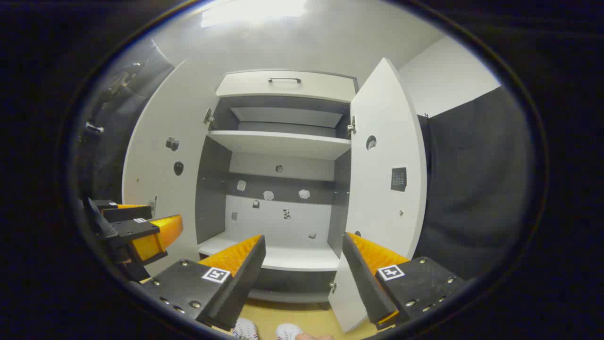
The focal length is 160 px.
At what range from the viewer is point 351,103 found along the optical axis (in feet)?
1.472

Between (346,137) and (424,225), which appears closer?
(346,137)

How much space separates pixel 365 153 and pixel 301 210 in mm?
429

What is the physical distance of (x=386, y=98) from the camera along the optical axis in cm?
23.9

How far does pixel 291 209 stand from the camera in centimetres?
65.0

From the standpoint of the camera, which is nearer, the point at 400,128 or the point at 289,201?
the point at 400,128

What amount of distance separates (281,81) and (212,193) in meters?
0.538

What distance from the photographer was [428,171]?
30.46 inches

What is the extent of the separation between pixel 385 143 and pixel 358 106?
8.32 inches

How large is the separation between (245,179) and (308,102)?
18.20 inches

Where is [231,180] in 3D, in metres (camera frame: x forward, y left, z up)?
(0.652, 0.336, -0.038)

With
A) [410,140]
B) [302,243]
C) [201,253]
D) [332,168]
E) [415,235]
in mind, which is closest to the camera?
[415,235]

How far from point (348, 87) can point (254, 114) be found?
41.4 cm

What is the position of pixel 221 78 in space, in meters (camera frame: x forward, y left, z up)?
(0.398, 0.308, 0.408)

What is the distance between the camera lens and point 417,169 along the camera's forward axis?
16.3 cm

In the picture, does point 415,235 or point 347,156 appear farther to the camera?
point 347,156

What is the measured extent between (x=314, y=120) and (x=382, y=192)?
51.6 centimetres

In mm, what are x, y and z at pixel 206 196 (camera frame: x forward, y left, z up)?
(453, 341, -93)

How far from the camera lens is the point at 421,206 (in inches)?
5.98

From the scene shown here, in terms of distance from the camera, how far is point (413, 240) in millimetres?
146

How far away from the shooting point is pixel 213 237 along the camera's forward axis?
18.86 inches

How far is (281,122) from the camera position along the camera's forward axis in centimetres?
69.2

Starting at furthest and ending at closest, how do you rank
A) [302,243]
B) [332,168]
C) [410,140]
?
[332,168] > [302,243] > [410,140]
